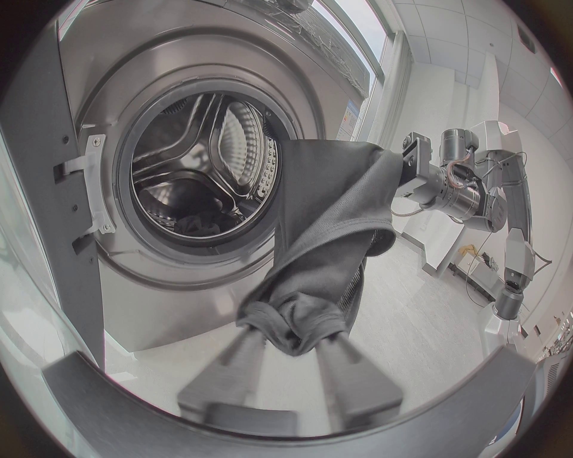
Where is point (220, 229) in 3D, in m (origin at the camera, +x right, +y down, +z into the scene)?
(-0.161, 0.002, 0.366)

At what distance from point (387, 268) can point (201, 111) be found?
1501 mm

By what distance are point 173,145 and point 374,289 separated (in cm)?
116.0

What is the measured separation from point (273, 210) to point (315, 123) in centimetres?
20.9

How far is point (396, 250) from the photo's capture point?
158.3cm

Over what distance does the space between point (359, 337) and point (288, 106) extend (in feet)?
2.596

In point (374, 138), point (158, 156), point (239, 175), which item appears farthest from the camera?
point (374, 138)

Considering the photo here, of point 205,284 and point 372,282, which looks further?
point 372,282

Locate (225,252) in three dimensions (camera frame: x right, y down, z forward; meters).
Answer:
(-0.126, 0.050, 0.308)

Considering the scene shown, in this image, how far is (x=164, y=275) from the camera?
23.1 cm

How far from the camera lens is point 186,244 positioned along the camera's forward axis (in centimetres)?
28.4

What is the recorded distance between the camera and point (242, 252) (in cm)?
32.9

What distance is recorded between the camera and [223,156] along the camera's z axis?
45.0 cm

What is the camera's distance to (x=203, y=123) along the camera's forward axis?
0.357m

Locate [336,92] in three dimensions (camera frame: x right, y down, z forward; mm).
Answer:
(102, -278, 244)

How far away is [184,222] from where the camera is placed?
364 millimetres

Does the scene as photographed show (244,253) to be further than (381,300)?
No

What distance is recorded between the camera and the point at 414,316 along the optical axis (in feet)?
2.265

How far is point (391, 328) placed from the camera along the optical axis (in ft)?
1.937

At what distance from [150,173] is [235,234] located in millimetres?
319

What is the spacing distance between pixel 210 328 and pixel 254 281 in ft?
0.734

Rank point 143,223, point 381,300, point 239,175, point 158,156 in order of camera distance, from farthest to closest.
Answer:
1. point 381,300
2. point 239,175
3. point 158,156
4. point 143,223

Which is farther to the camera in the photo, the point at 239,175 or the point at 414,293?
the point at 414,293
